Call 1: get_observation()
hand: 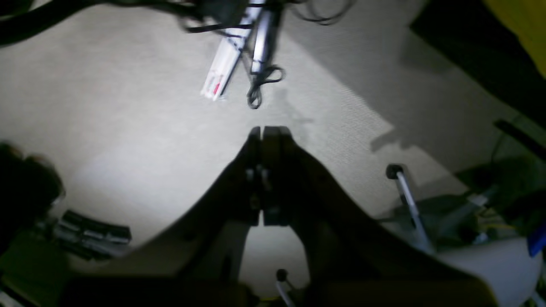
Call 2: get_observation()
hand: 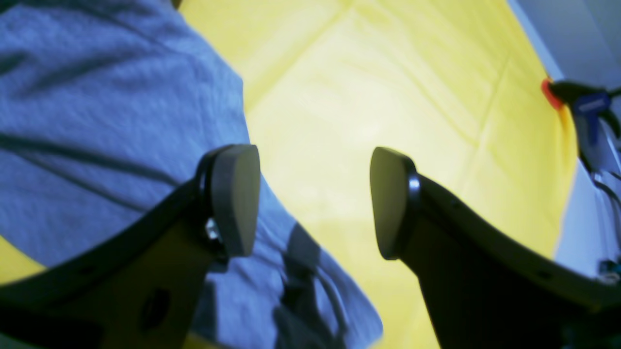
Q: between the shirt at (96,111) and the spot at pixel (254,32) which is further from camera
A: The spot at pixel (254,32) is farther.
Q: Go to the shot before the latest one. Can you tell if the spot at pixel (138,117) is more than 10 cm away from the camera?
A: yes
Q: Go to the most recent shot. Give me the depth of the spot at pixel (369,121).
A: 27.8 cm, roughly.
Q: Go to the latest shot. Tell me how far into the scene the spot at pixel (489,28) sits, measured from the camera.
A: Roughly 44.5 cm from the viewpoint.
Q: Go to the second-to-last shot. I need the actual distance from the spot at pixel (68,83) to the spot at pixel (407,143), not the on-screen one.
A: 33.1 cm
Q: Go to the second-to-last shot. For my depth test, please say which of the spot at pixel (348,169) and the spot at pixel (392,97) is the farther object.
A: The spot at pixel (348,169) is the more distant one.
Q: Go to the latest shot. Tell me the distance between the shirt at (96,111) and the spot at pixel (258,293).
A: Estimated: 15.4 cm.
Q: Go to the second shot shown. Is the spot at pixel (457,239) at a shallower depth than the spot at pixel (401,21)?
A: yes
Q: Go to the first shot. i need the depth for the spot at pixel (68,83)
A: The depth is 21.2 cm.
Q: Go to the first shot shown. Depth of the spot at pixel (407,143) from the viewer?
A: The spot at pixel (407,143) sits about 24.0 cm away.
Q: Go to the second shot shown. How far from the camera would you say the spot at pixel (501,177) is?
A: 38.2 cm.
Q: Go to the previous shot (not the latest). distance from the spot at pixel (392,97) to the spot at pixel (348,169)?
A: Just about 8.5 cm.
